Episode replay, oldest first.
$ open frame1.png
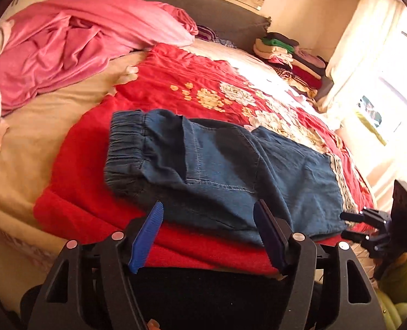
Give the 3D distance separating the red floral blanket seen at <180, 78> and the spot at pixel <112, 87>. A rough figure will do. About 156 mm.
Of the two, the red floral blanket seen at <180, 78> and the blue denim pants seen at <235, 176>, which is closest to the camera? That would be the blue denim pants.
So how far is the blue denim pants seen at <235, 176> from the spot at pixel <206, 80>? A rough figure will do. Approximately 320 mm.
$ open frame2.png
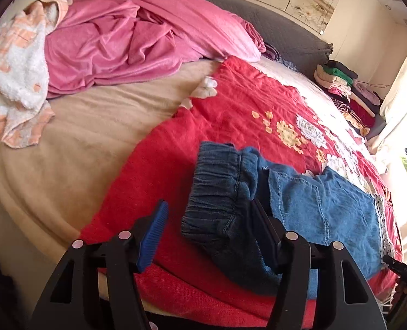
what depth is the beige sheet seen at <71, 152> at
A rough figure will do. 158 mm or so.
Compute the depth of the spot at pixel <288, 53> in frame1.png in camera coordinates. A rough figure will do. Its depth is about 1449 mm.
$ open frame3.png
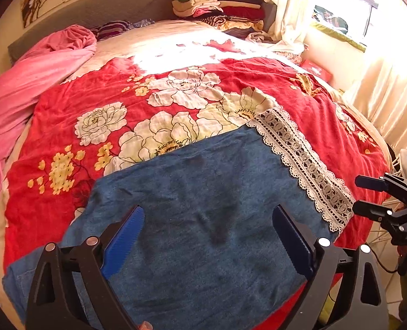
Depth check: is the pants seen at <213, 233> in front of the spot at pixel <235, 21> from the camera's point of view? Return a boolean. true
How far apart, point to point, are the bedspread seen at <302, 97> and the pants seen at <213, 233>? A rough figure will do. 336 mm or so.
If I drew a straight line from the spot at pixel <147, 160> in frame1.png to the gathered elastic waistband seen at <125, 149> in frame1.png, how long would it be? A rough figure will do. Around 25 mm, point to point.
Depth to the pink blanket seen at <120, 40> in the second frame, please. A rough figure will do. Close to 277 mm.
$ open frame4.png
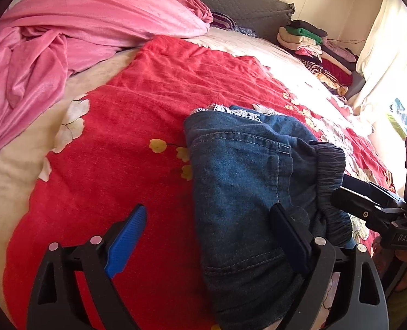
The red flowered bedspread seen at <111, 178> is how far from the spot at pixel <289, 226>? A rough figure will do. Straight line: 142 mm.
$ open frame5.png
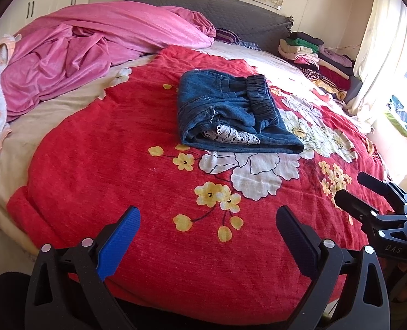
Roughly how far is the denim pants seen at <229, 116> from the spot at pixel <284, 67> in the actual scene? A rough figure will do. 1198 mm
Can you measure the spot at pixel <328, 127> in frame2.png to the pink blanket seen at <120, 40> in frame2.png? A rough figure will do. They're about 691 mm apart.
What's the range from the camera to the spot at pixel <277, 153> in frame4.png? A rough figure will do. About 128 mm from the camera.
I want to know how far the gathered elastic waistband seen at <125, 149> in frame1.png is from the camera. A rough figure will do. The gathered elastic waistband seen at <125, 149> in frame1.png sits about 149 mm away.
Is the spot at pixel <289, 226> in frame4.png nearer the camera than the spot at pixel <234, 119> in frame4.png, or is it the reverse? The spot at pixel <289, 226> in frame4.png sits closer.
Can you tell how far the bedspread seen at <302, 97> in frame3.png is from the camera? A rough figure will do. That's 302 mm.
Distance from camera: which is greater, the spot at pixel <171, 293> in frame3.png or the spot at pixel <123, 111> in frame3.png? My answer is the spot at pixel <123, 111> in frame3.png.
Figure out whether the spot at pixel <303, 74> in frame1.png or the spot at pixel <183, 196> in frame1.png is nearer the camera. Going with the spot at pixel <183, 196> in frame1.png.
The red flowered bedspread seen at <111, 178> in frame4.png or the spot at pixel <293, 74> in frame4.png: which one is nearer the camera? The red flowered bedspread seen at <111, 178> in frame4.png is nearer the lens.
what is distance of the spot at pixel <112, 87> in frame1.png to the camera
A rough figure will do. About 276 mm.
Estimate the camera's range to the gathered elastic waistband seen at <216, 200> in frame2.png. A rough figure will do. I'd say 123 mm.
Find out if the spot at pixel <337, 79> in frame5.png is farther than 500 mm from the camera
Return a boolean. true
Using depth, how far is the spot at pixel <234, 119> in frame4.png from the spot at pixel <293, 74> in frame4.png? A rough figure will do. Approximately 597 mm.
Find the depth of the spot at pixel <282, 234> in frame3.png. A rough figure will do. The camera is 88 mm from the spot at pixel <282, 234> in frame3.png.
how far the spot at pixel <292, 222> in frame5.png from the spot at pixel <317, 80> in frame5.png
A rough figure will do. 1921 mm or so.
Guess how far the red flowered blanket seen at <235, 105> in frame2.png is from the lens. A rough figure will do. The camera is 297 mm from the red flowered blanket seen at <235, 105> in frame2.png.
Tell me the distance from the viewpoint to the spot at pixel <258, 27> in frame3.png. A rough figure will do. 1258 mm from the camera.
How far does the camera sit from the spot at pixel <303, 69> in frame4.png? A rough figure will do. The depth is 827 mm.
